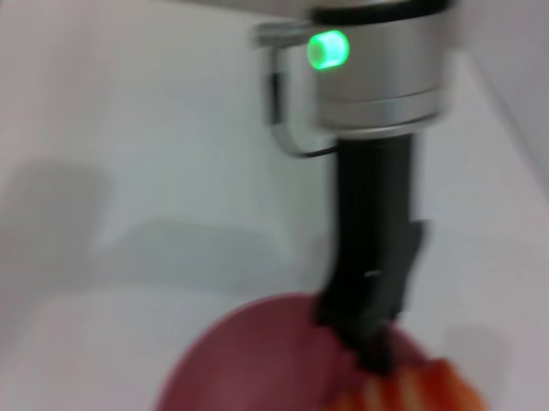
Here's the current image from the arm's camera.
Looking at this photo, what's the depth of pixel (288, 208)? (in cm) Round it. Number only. 47
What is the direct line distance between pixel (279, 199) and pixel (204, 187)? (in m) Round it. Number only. 0.07
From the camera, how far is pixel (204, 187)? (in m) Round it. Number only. 0.46
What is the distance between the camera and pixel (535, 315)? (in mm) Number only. 462
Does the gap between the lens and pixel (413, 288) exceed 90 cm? nope
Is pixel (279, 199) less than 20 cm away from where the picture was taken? nope
